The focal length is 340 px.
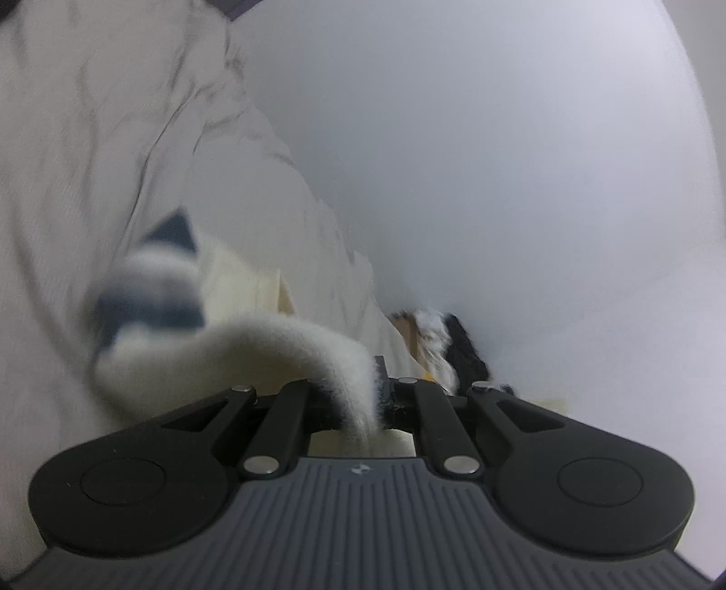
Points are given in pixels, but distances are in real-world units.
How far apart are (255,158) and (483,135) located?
916 mm

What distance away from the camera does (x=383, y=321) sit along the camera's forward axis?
3.609 feet

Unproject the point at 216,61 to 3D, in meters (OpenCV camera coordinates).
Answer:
(-0.377, -0.572, 0.666)

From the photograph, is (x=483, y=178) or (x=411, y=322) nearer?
(x=483, y=178)

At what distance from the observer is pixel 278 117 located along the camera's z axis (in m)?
1.333

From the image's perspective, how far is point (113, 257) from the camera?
1.096 ft

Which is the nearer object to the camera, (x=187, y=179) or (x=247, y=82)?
(x=187, y=179)

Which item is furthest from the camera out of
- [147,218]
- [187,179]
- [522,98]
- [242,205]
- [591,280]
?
[591,280]

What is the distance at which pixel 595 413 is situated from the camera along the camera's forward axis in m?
1.069

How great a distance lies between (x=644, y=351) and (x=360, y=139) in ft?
5.070

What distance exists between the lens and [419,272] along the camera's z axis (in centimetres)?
150.4

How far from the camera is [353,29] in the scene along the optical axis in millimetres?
1132

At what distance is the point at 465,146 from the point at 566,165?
17.83 inches

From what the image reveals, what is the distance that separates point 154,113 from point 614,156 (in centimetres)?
162.9

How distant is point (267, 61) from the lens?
1237mm

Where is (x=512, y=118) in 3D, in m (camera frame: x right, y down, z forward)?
(0.599, -0.680, 1.168)

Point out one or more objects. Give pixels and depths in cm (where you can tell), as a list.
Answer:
- cream fleece garment (282, 341)
- wrinkled off-white bed sheet (91, 135): 33.3 cm

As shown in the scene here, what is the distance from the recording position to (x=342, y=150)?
4.446 ft
